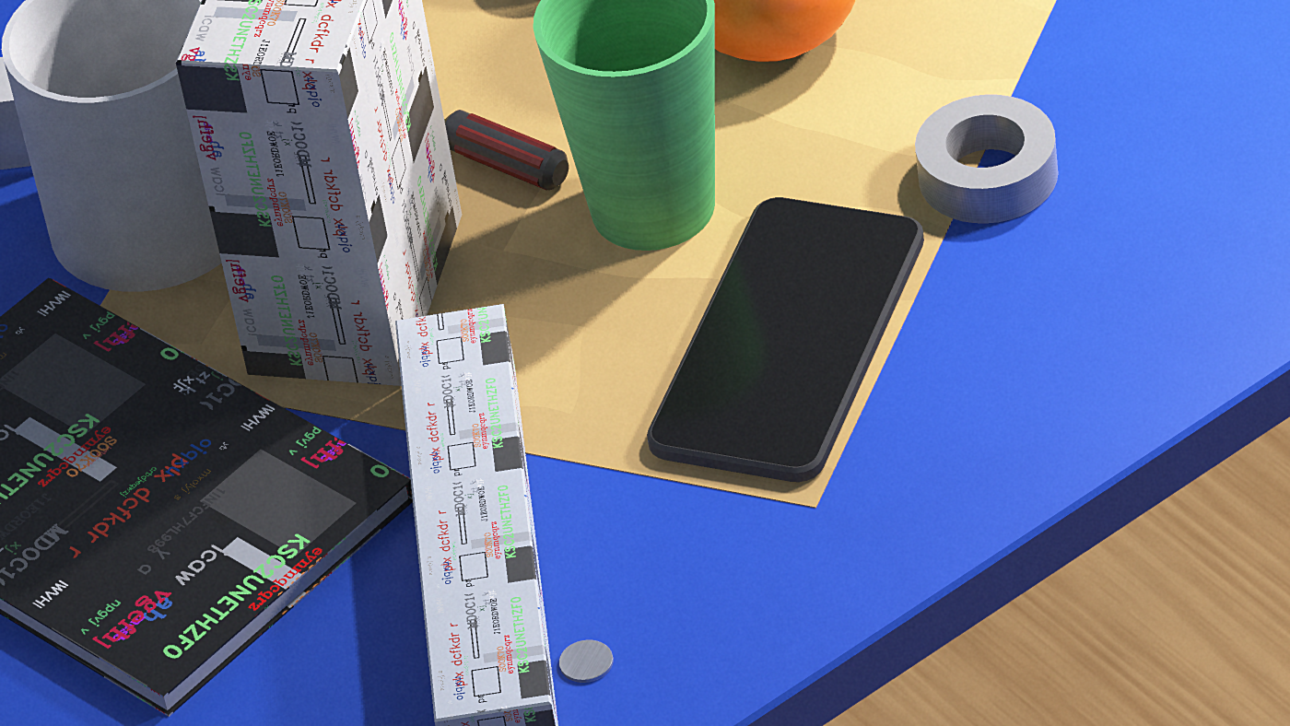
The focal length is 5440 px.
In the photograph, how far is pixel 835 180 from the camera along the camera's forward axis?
87.33 inches

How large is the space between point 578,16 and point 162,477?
25.0cm

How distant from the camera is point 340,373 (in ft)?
7.092

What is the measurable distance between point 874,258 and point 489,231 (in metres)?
0.163

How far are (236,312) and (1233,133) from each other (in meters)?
0.412

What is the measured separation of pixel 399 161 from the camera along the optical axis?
6.998ft

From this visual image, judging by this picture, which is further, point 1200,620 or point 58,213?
point 1200,620

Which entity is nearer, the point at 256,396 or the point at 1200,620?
the point at 256,396

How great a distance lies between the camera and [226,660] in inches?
81.22

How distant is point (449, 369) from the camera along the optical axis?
211.1cm

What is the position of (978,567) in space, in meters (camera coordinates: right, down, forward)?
(0.126, 0.077, 2.055)

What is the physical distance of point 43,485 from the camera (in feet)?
6.979

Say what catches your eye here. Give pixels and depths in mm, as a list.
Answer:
- coin [586,661]: 2040 mm
- book [160,499]: 2114 mm

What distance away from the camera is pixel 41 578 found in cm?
209.1

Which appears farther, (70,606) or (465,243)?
(465,243)

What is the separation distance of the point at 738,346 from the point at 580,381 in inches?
2.52

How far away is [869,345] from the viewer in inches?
84.08

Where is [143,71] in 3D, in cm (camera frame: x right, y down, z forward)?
(-20.7, -12.0, 224.4)
